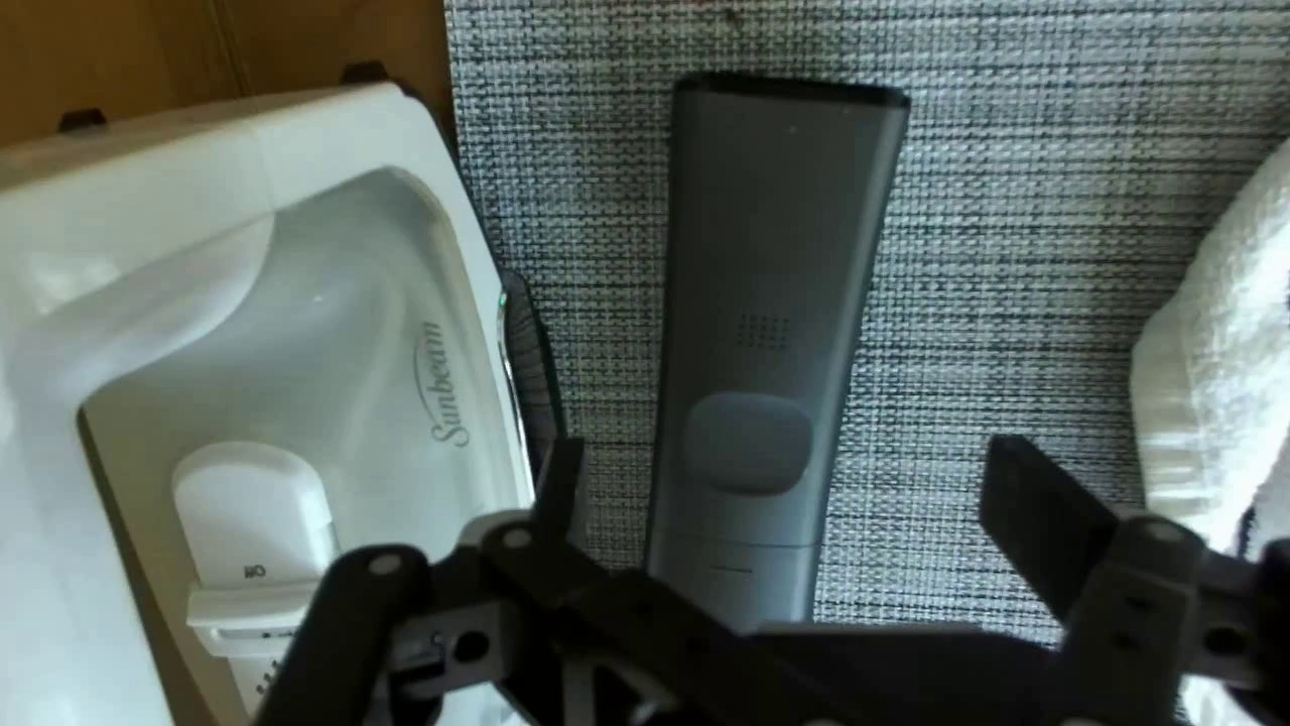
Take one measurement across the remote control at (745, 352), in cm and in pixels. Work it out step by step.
Physical size ≈ 4.5 cm
Endpoints: (662, 344), (849, 363)
Size in the image = √((849 - 662)² + (363 - 344)²) = 188 px
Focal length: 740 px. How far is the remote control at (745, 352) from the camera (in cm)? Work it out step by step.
Distance = focal length · physical size / size in the image = 740 · 4.5 / 188 = 17.7 cm
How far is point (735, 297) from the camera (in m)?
0.170
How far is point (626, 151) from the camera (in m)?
0.191
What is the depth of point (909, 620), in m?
0.223
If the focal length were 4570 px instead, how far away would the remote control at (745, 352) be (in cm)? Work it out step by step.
Distance = focal length · physical size / size in the image = 4570 · 4.5 / 188 = 109.4 cm
